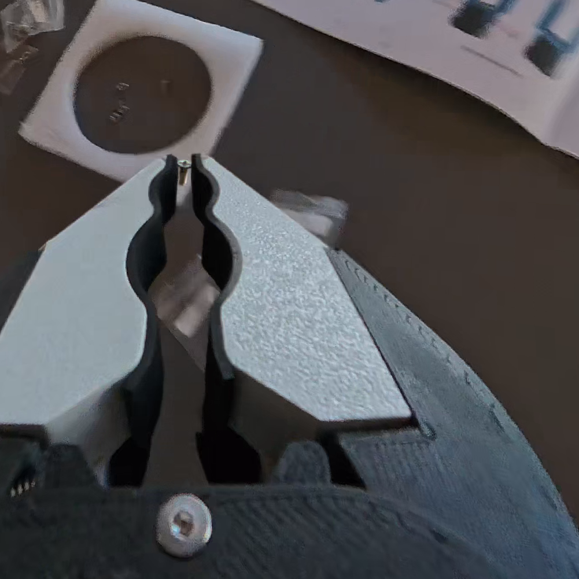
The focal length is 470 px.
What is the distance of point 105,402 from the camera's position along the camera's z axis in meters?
0.07

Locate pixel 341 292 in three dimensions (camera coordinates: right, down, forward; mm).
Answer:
(8, -1, 91)

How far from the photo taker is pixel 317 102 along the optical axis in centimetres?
27.6

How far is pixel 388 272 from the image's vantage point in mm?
269

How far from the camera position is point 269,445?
78 mm

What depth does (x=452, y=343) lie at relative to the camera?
0.27m

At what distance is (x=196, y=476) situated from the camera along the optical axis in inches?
9.94

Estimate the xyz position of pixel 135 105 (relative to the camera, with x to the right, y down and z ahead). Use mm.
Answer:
(-99, -119, 269)

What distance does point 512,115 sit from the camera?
273 mm

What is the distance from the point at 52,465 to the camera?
0.06 m

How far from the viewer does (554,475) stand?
0.866 feet

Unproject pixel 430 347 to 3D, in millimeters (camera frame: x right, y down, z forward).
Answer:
(21, 8, 84)
